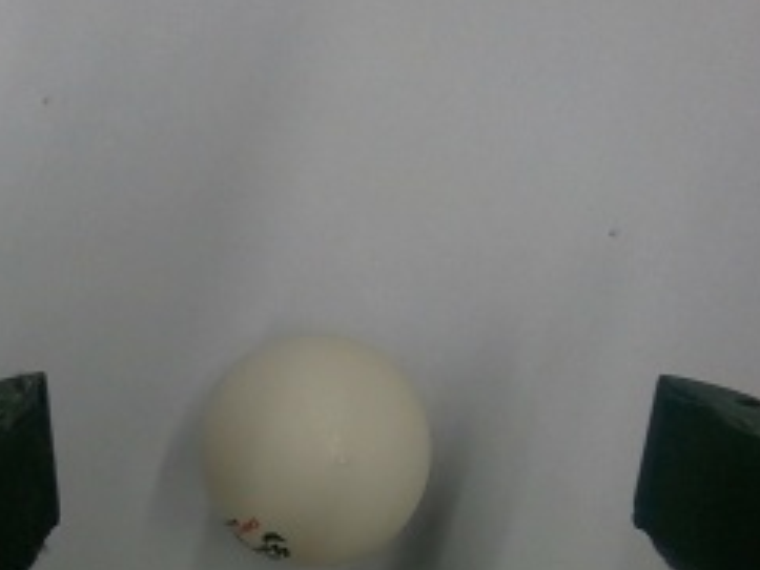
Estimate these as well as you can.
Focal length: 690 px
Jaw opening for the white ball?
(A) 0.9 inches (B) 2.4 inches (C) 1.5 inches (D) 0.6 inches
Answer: C
